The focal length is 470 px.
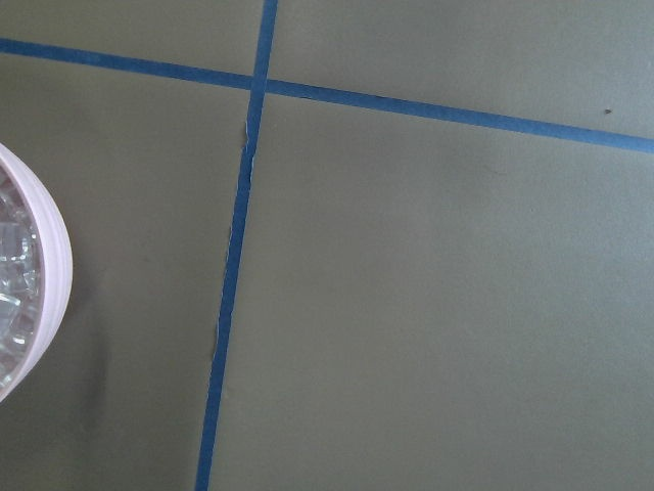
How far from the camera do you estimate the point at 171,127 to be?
34.3 cm

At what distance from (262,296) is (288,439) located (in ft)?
0.360

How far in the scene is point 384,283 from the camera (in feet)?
1.157

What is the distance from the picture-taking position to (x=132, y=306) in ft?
1.137

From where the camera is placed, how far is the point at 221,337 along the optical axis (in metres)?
0.350

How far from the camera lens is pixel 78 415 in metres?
0.348

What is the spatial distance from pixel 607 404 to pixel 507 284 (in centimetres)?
12.3

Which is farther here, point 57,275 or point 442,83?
point 442,83

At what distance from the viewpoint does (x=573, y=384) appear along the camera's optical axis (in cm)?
36.1

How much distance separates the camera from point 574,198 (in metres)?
0.355

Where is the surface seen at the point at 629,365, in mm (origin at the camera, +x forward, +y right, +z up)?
(362, 232, -93)

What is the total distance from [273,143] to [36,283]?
0.180 meters

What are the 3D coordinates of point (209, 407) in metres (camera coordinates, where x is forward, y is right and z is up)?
(0.351, -0.088, -0.122)

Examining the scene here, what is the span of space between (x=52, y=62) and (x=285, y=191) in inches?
7.50

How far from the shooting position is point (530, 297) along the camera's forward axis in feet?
1.171

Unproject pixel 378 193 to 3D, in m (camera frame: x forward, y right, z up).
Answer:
(0.350, 0.037, 0.037)

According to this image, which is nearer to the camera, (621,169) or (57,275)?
(57,275)

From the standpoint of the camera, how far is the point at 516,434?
1.183 feet

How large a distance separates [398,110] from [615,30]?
6.87 inches

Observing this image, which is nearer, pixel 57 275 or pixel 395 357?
pixel 57 275

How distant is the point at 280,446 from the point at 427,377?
0.122 m
